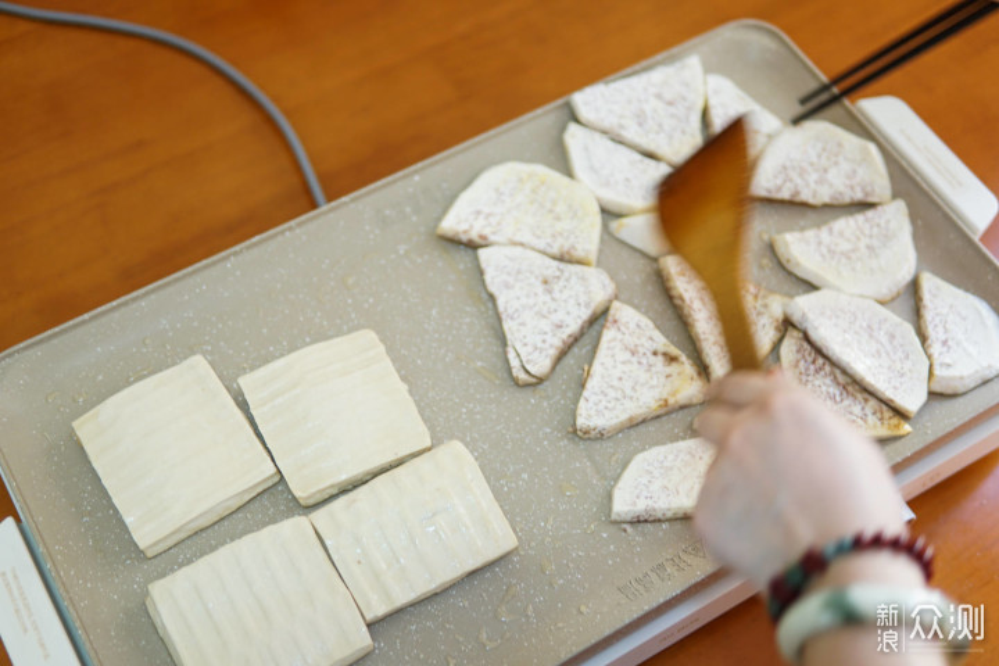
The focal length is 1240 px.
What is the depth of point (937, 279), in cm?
79.4
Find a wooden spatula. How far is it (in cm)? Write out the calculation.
Position in the image: (715, 228)
Edges: (704, 147), (734, 366)
Apparent size = sqrt((734 - 704)**2 + (366 - 147)**2) = 221 px
Physical size ~ 11.4 cm
Distance = focal length * physical size / apparent size = 1240 * 11.4 / 221 = 64.0 cm
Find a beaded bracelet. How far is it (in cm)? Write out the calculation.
Position in the image: (833, 551)
Edges: (767, 587), (923, 539)
Apparent size = sqrt((923 - 767)**2 + (587 - 539)**2) = 163 px
Physical size ~ 6.1 cm
Distance = focal length * physical size / apparent size = 1240 * 6.1 / 163 = 46.4 cm
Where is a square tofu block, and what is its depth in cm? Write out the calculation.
Position in the image: (174, 454)
Edges: (93, 408), (250, 497)
Apparent size = sqrt((250 - 93)**2 + (497 - 408)**2) = 180 px
Physical size ~ 10.0 cm
Distance = focal length * physical size / apparent size = 1240 * 10.0 / 180 = 68.9 cm
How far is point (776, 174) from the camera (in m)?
0.835
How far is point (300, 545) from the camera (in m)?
0.667
